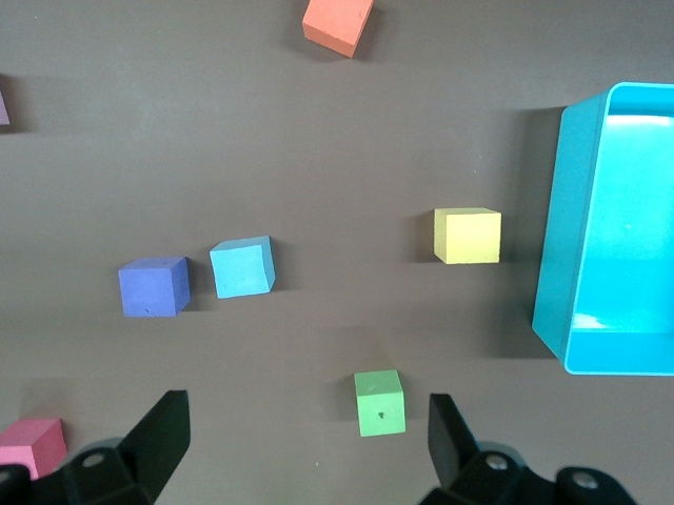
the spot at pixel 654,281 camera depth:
0.555 meters.
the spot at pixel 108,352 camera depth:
0.562 meters.
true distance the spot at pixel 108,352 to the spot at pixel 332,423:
0.331 meters.
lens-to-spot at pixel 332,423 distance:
0.594 meters.
